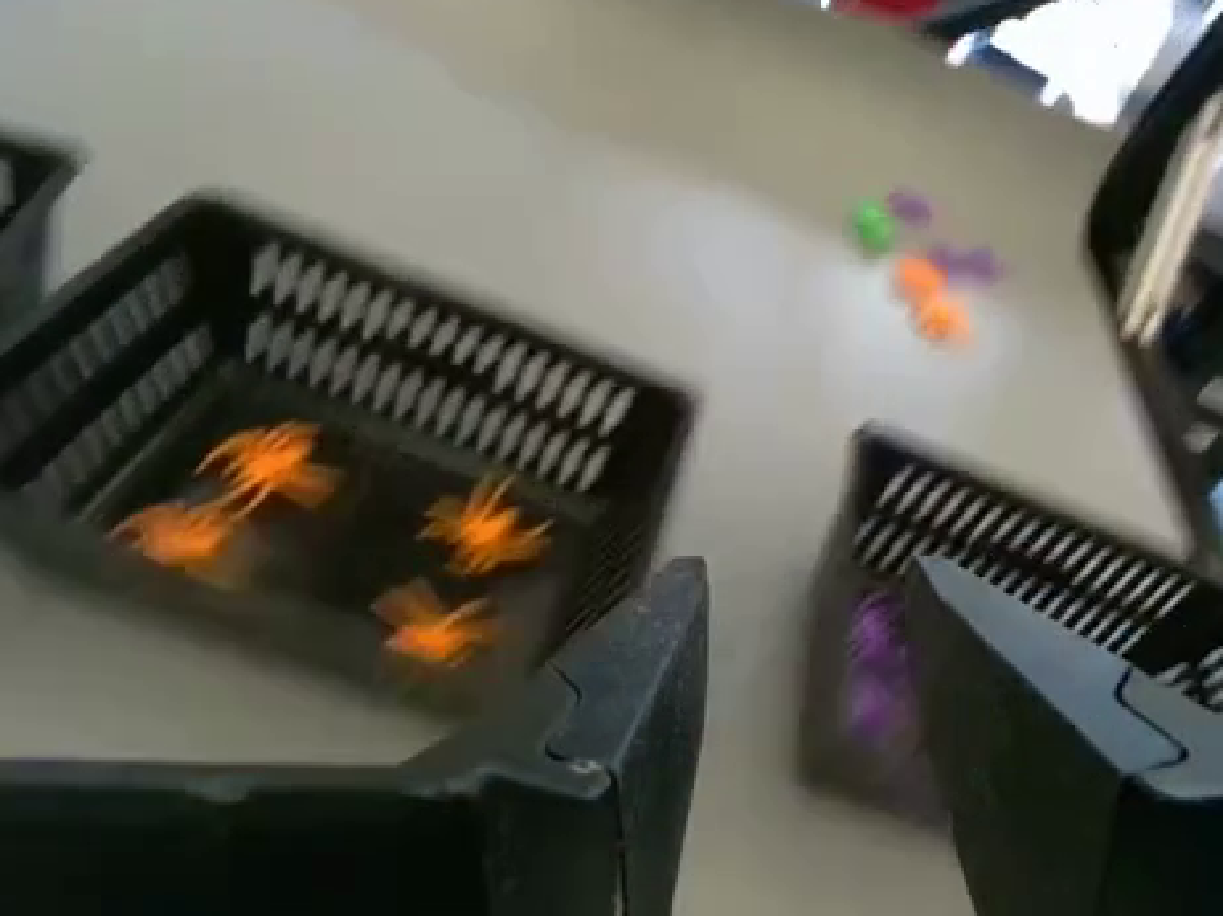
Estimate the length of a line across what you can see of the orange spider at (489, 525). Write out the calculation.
Physical size ~ 2.6 cm
Edge pixels: (451, 562), (511, 506)
Size in the image = sqrt((511 - 451)**2 + (562 - 506)**2) = 82 px
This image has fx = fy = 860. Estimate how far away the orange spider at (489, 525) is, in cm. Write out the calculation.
Depth = focal length * physical size / size in the image = 860 * 2.6 / 82 = 27.3 cm
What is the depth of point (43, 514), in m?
0.180
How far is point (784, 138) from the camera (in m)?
0.531
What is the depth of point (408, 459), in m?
0.273
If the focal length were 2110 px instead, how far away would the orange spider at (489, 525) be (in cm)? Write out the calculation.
Depth = focal length * physical size / size in the image = 2110 * 2.6 / 82 = 66.9 cm
